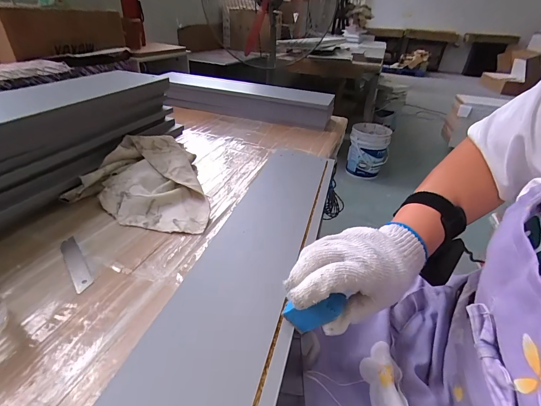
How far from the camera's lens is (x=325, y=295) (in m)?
0.23

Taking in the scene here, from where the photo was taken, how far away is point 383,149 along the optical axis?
2350 millimetres

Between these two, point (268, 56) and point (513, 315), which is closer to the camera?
point (513, 315)

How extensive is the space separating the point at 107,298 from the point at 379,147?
2354 millimetres

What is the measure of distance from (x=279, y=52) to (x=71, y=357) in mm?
2628

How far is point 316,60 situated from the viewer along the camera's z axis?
2160 mm

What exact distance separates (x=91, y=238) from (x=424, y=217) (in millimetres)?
416

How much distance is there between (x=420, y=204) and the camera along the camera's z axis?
1.051 ft

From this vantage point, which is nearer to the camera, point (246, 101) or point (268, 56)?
point (246, 101)

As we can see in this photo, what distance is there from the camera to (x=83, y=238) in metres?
0.38

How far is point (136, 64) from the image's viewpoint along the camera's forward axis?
1.28m

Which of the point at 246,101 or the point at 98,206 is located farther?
the point at 246,101

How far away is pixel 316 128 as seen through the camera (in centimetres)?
83.4

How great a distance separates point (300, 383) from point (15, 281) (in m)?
0.33

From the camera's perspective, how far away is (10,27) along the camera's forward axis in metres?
0.82

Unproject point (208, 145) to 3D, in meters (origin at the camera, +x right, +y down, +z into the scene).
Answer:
(-0.149, -0.138, 0.686)

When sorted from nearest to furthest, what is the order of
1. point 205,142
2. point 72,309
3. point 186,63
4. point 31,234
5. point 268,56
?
point 72,309
point 31,234
point 205,142
point 186,63
point 268,56

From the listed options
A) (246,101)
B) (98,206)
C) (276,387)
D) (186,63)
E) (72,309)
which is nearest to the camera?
(276,387)

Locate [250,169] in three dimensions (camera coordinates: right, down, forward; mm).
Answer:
(-42, -70, 584)

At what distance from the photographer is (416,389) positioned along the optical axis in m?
0.29

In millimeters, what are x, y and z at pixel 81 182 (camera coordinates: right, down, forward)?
(-290, -32, 437)

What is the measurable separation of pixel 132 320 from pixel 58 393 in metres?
0.08

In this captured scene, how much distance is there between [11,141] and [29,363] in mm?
293
